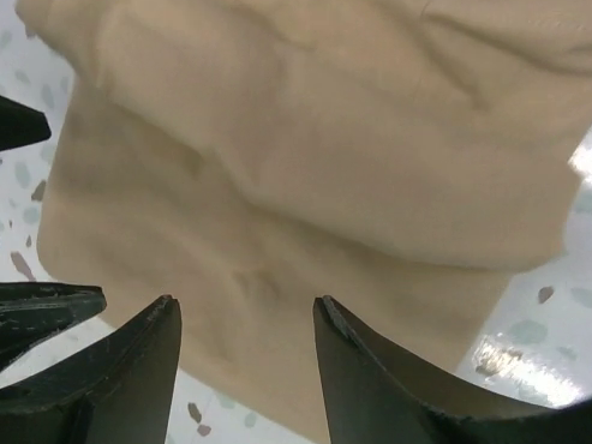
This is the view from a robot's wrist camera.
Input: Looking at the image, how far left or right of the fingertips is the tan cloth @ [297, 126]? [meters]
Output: Right by 0.020 m
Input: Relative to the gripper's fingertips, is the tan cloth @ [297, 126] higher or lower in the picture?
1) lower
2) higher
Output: 2)
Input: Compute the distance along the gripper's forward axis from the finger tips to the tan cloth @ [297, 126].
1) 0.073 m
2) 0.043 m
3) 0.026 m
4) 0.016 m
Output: 1)
